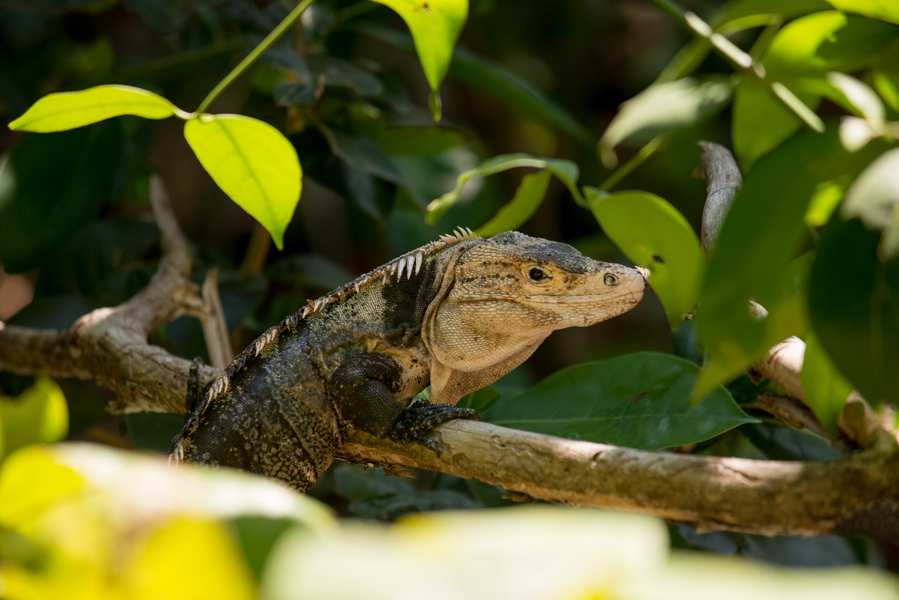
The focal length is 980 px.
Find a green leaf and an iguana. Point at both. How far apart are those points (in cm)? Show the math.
Green leaf: pixel (622, 403), depth ≈ 35.8 cm
Iguana: pixel (394, 350), depth ≈ 38.9 cm
Offset in the image plane ≈ 8.6 cm
Depth offset = 38.9 − 35.8 = 3.1 cm
Distance = √(offset in the image plane² + depth offset²) = √(8.6² + 3.1²) = 9.1 cm
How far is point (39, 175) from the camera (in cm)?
44.9
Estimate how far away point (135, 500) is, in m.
0.196
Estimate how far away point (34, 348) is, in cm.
46.5
